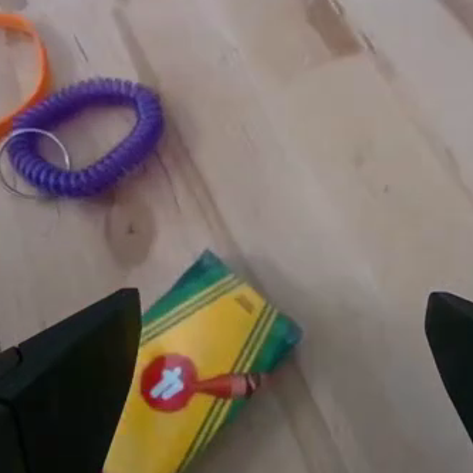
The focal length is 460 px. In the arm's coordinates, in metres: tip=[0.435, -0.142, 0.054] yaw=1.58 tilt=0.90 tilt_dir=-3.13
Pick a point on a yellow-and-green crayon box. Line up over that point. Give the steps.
Yellow-and-green crayon box: pixel (198, 385)
Going straight down, the gripper lands at: (281, 345)
Error right in the image ≈ -0.022 m
Error up in the image ≈ -0.011 m
Image right, in the arm's axes = (cos(yaw), sin(yaw)) = (cos(1.58), sin(1.58)) = (-0.009, 1.000)
Image up, in the arm's axes = (-sin(yaw), cos(yaw)) = (-1.000, -0.009)
Move = error right × image right + error up × image up = -0.022 × (-0.009, 1.000) + (-0.011) × (-1.000, -0.009) = (0.011, -0.022) m
New position = tip + move = (0.435, -0.142) + (0.011, -0.022) = (0.446, -0.164) m
Length of the move = √(0.011² + (-0.022)²) = 0.025 m
Lined up before the move (within 0.02 m)? 0.025 ≥ 0.02, so no
